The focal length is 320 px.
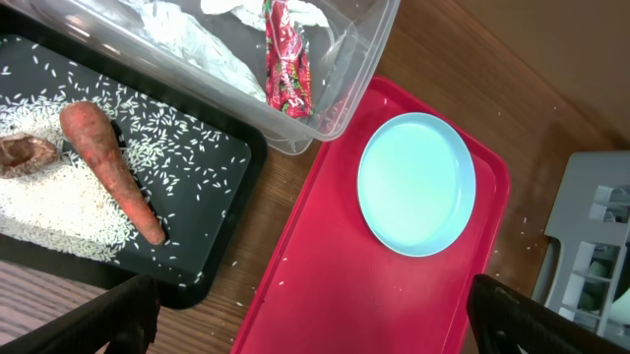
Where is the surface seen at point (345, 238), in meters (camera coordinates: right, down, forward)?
(0.036, 0.074, 0.393)

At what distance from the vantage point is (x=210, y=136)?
1.115 ft

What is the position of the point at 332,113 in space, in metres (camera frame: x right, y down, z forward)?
(0.017, -0.064, 0.318)

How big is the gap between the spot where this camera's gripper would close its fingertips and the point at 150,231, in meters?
0.261

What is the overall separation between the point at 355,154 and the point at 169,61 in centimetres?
23.4

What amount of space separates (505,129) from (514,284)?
245mm

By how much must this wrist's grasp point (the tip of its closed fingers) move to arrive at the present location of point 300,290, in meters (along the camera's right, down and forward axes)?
(-0.016, 0.097, 0.276)

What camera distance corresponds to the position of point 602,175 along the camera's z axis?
0.495 m

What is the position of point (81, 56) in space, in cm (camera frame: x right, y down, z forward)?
(-21.6, -11.3, 29.2)

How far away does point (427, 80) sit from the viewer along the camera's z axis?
44.8cm

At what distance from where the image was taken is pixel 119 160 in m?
0.292

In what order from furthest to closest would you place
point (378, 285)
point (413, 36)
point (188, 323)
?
point (413, 36) > point (378, 285) > point (188, 323)

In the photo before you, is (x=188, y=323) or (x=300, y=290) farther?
(x=300, y=290)

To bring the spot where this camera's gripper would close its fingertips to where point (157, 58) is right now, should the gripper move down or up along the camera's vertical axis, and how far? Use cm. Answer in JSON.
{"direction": "up", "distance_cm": 12.8}

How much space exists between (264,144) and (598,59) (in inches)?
21.80

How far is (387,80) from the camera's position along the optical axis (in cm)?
40.4

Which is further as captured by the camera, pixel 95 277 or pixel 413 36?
pixel 413 36

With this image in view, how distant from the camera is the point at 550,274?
502 millimetres

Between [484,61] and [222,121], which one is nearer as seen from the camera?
[222,121]

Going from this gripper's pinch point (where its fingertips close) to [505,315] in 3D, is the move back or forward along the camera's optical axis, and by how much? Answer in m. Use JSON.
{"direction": "back", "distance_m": 0.018}

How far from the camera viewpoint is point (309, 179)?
1.239ft

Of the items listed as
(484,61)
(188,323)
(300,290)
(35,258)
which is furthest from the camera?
(484,61)

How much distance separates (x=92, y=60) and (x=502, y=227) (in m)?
0.567

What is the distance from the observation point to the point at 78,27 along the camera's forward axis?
267 mm

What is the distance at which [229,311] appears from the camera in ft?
1.129

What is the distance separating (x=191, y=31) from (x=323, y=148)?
187 mm

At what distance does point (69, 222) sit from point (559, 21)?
71.1cm
